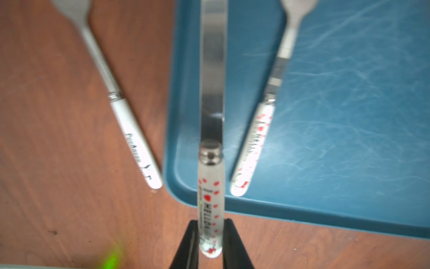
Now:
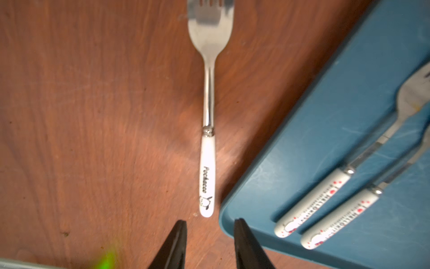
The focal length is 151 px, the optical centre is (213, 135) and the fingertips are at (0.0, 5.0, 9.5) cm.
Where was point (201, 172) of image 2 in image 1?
[127, 141]
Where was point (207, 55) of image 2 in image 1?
[78, 19]
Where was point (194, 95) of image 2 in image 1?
[90, 64]
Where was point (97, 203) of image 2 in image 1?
[64, 197]
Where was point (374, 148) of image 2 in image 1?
[282, 65]
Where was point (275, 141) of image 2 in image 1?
[181, 88]
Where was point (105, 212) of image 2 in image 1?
[75, 204]
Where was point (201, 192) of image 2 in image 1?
[137, 162]
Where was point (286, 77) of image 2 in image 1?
[162, 17]
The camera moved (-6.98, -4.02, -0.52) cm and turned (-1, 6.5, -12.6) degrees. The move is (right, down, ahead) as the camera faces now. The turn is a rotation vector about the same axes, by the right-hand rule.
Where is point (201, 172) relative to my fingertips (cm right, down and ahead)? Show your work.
Same point in image 1: (127, 141)
Lens distortion: small
Without the rotation = (127, 141) rotated by (1, -6.5, 12.6) degrees = (104, 116)
Disparity in x = 104 − 201 = -97 px
Pixels from centre = 104 − 213 = -109 px
Depth = (focal length × move right − pixels from centre × move ahead) ÷ disparity = (151 × (-6.98) − (-109) × (-0.52)) ÷ (-97) = (-1053.98 − 56.68) ÷ (-97) = -1110.66 ÷ (-97) = 11.5 cm
Right of the camera = (x − centre x) × depth ÷ focal length = (201 − 213) × 11.5 ÷ 151 = -0.9 cm
Down from the camera = (y − centre y) × depth ÷ focal length = (172 − 135) × 11.5 ÷ 151 = 2.8 cm
From the fingertips = (right, down, depth) − fingertips = (-0.9, 2.8, 11.5) − (0.0, 5.0, 9.5) = (-0.9, -2.2, 2.0) cm
Would closing now pinch that exact spot? no
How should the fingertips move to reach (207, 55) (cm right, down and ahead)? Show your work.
Same point in image 1: (78, 19)
Lens distortion: small
Without the rotation = (78, 19) rotated by (1, -6.5, 12.6) degrees = (75, -31)
Disparity in x = 75 − 207 = -132 px
Pixels from centre = 75 − 213 = -138 px
Depth = (focal length × move right − pixels from centre × move ahead) ÷ disparity = (151 × (-6.98) − (-138) × (-0.52)) ÷ (-132) = (-1053.98 − 71.76) ÷ (-132) = -1125.74 ÷ (-132) = 8.5 cm
Right of the camera ≈ -0.3 cm
Down from the camera ≈ -4.2 cm
From the fingertips = (right, down, depth) − fingertips = (-0.3, -4.2, 8.5) − (0.0, 5.0, 9.5) = (-0.3, -9.2, -1.0) cm
Would closing now pinch that exact spot? no
